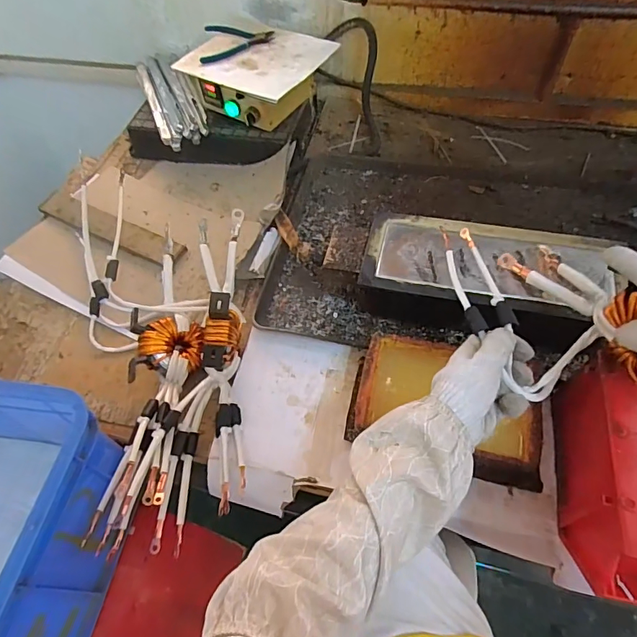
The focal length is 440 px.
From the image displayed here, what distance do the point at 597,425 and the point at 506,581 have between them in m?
0.90

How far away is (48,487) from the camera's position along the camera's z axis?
0.43 meters

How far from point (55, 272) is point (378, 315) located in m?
0.61

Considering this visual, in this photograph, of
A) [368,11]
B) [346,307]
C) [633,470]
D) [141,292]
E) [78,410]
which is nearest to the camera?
[633,470]

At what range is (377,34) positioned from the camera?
0.86 m

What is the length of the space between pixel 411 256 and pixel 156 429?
0.40 m

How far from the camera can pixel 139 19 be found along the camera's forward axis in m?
0.97

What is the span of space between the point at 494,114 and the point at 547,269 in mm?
505

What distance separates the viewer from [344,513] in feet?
1.13

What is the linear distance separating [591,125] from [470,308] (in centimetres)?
66.4

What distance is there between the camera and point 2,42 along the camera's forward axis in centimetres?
113.6

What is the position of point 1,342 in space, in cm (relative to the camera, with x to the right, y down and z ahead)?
(-50.1, 3.8, 69.7)

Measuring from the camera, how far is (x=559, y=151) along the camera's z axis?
2.730ft

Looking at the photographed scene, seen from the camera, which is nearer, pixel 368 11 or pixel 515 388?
pixel 515 388

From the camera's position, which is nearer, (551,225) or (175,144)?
(551,225)

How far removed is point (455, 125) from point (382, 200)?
0.927ft

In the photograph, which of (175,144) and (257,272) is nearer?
(257,272)

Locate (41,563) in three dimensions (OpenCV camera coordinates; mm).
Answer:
(-275, 244, 438)

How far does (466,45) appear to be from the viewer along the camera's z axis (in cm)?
83.5

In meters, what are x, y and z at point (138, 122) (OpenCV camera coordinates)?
(-0.370, -0.404, 0.907)

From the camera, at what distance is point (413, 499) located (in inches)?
14.29

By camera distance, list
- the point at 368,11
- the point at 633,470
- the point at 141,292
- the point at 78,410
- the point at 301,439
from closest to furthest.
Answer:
the point at 633,470 → the point at 78,410 → the point at 301,439 → the point at 141,292 → the point at 368,11

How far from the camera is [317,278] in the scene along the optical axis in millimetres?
695
